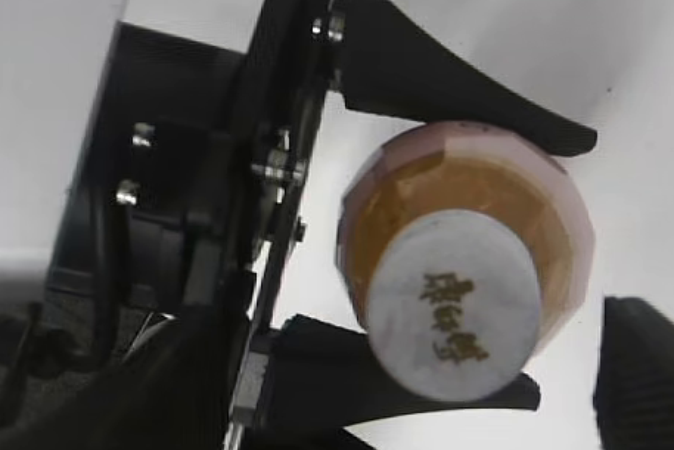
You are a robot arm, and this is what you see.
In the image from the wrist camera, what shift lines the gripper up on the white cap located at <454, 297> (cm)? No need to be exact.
Right by 1 cm, then up by 1 cm
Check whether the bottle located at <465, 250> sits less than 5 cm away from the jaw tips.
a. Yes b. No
a
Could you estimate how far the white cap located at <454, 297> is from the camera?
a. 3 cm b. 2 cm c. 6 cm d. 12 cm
d
